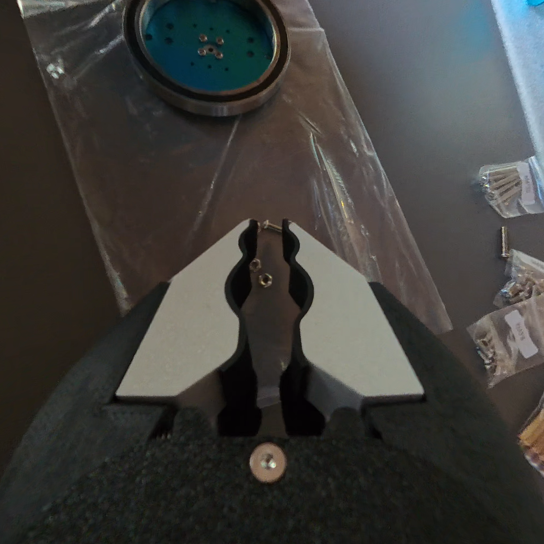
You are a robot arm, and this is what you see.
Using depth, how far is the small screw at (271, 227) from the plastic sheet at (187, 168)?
approx. 5.8 centimetres
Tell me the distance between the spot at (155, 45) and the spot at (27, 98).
approx. 7.5 centimetres
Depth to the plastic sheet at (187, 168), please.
approx. 16.8 centimetres
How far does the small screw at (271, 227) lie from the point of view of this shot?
approx. 17.1 centimetres
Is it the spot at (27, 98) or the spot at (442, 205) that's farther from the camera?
the spot at (442, 205)
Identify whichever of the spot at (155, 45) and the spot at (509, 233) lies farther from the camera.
the spot at (509, 233)
